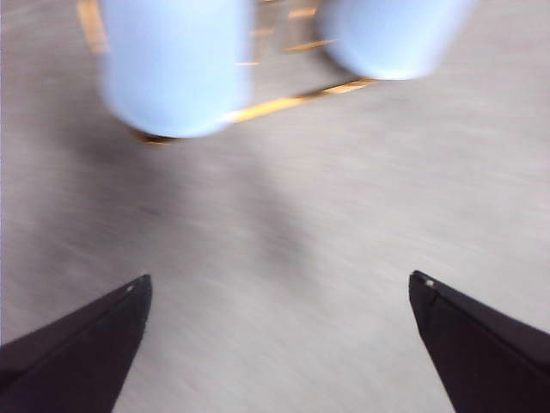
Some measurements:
How do the surface at column 371, row 142 and the surface at column 220, row 70 compare, which is closer to the camera? Answer in a sentence.

Of the surface at column 371, row 142 and the surface at column 220, row 70, the lower depth value goes to the surface at column 220, row 70.

How do the surface at column 179, row 72 and the surface at column 445, row 198 compare, which is closer to the camera? Answer in a sentence.

Of the surface at column 179, row 72 and the surface at column 445, row 198, the lower depth value goes to the surface at column 179, row 72.

How do the surface at column 523, row 241 and the surface at column 137, row 218 compare, which is closer to the camera? Answer in a sentence.

Of the surface at column 523, row 241 and the surface at column 137, row 218, the lower depth value goes to the surface at column 137, row 218.

Estimate the distance between the camera and the surface at column 262, row 142. Answer in a sentence.

From the lens, the surface at column 262, row 142 is about 291 millimetres away.

The surface at column 262, row 142 from the surface at column 220, row 70, distance? Answer in a sentence.

From the surface at column 262, row 142 to the surface at column 220, row 70 it is 96 millimetres.

